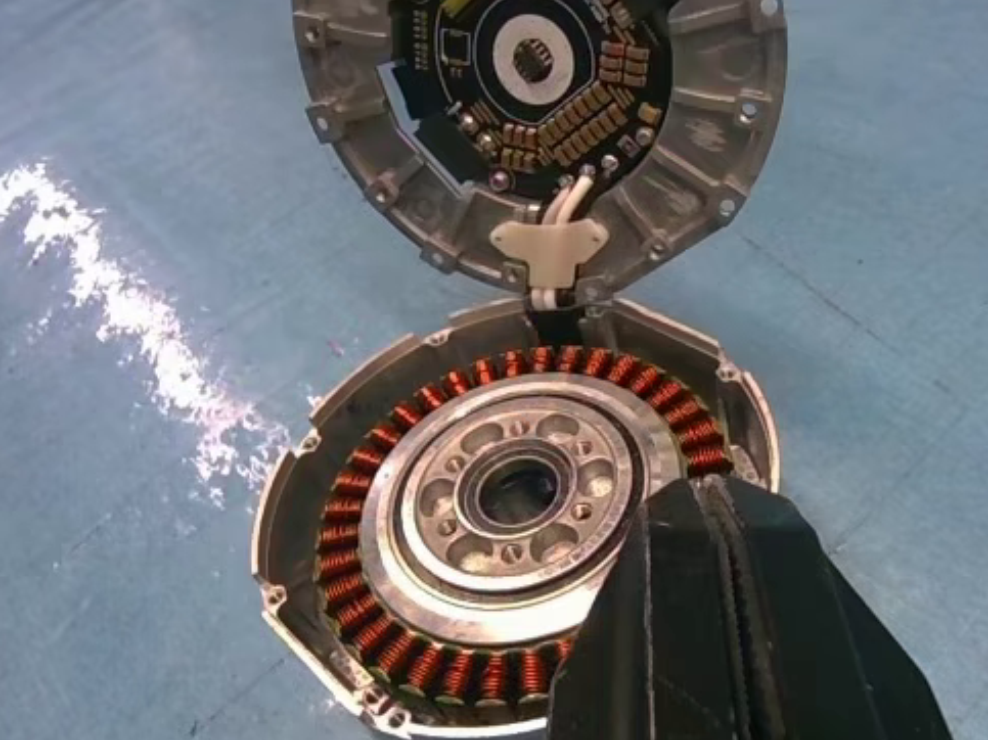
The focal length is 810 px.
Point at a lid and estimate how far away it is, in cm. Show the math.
Location: (575, 76)
Edge pixels: (309, 111), (778, 111)
Apparent size = 778 − 309 = 469 px
True size ≈ 9.3 cm
Distance from the camera = focal length × true size ÷ apparent size = 810 × 9.3 ÷ 469 = 16.1 cm
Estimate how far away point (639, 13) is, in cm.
14.3
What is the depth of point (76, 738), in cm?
16.8
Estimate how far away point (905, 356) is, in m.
0.191
